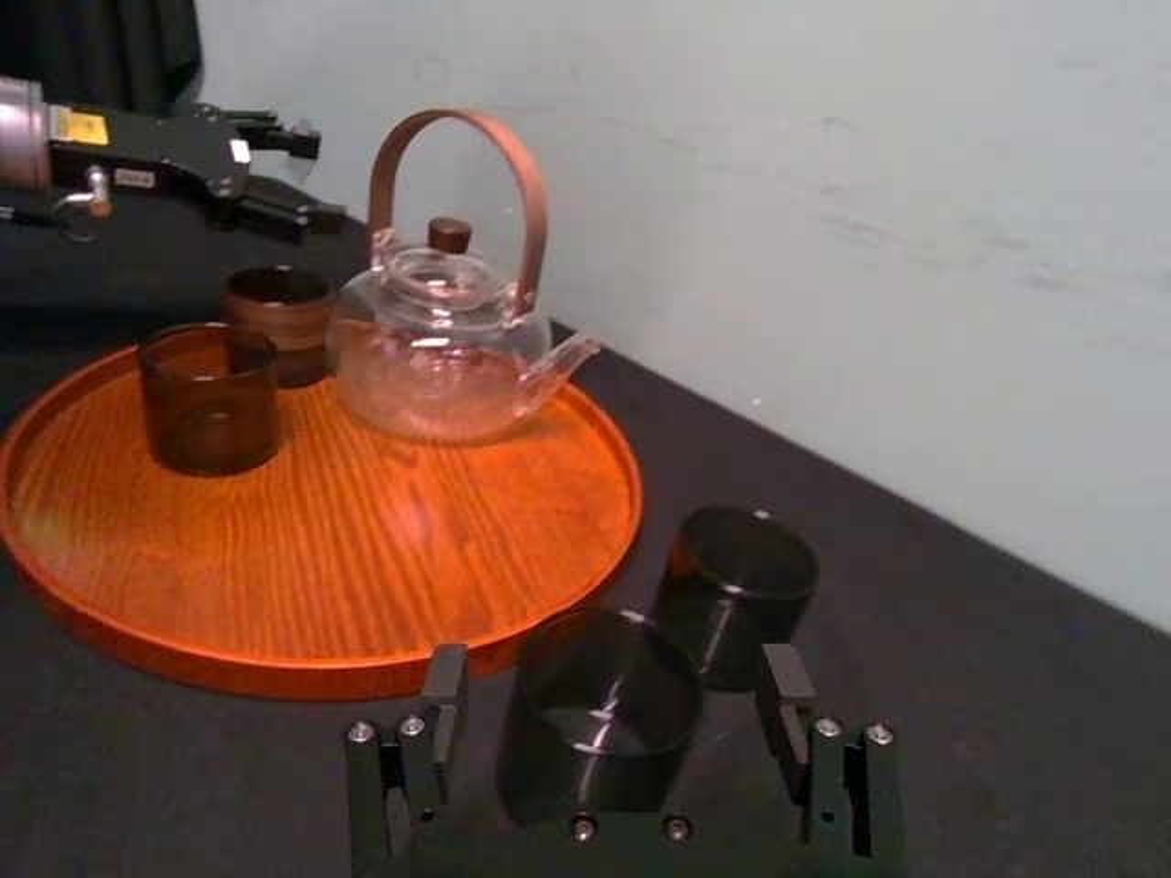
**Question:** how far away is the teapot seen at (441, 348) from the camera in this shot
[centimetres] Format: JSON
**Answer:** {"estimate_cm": 41.8}

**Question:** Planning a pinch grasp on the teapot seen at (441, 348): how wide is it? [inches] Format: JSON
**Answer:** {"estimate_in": 5.5}

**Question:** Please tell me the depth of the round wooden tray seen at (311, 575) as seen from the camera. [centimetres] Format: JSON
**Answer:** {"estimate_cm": 33.2}

